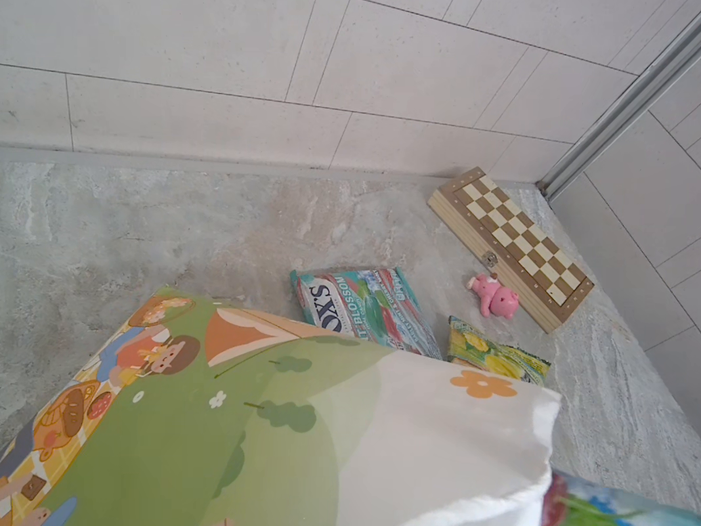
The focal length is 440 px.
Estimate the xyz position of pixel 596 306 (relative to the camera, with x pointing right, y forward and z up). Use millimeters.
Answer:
(372, 709, -66)

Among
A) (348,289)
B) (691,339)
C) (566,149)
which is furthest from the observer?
(566,149)

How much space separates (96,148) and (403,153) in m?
0.427

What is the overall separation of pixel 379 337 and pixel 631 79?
1.964 feet

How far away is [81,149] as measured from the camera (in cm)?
49.4

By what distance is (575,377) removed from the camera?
0.594 m

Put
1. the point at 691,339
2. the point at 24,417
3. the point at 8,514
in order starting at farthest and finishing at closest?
the point at 691,339 → the point at 24,417 → the point at 8,514

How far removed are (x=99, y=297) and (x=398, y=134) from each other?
45.5 cm

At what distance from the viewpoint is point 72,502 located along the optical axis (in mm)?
166

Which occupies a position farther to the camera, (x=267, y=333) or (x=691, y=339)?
(x=691, y=339)

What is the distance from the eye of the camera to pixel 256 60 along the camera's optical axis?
498mm

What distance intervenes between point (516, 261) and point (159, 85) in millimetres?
500

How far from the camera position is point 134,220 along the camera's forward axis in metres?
0.447

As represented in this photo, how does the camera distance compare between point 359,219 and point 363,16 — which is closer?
point 363,16

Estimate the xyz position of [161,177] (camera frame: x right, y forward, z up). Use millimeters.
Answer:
(-219, 495, 90)

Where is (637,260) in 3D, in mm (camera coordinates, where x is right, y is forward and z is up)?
(471, 782, -1)

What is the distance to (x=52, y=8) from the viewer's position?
0.388m

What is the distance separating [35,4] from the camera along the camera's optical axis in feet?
1.247

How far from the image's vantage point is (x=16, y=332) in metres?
0.336

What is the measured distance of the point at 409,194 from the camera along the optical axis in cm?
67.5

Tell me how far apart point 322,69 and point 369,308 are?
269 mm

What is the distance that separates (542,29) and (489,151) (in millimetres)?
190

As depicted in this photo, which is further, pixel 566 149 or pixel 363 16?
pixel 566 149
